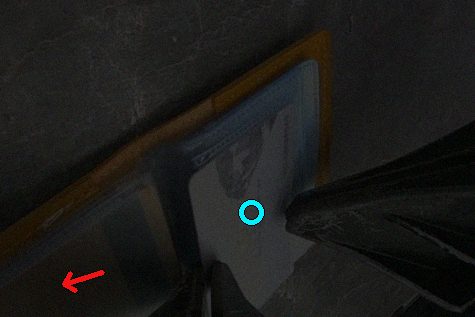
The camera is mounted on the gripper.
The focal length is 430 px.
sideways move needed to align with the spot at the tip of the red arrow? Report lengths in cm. Left by 3.8 cm.
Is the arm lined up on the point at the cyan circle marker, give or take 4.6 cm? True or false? True.
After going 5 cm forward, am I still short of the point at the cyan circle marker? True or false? False.
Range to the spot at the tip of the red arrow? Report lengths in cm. About 11.7 cm.
